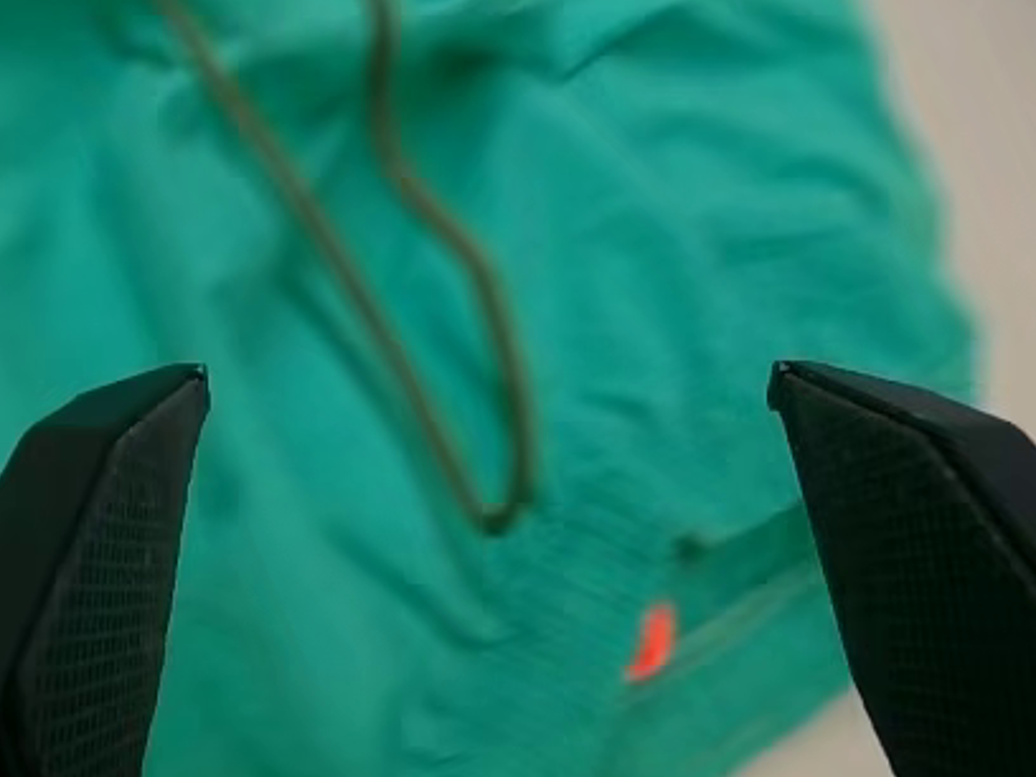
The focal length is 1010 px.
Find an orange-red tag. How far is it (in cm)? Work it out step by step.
Pixel: (651, 638)
Endpoints: (644, 680), (668, 605)
Apparent span = √((668 - 644)² + (680 - 605)²) = 79 px
Real span ≈ 1.7 cm
Depth = focal length × real span / apparent span = 1010 × 1.7 / 79 = 21.7 cm
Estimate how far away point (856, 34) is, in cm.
36.8
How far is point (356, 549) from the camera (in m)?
0.203
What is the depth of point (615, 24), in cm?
30.9
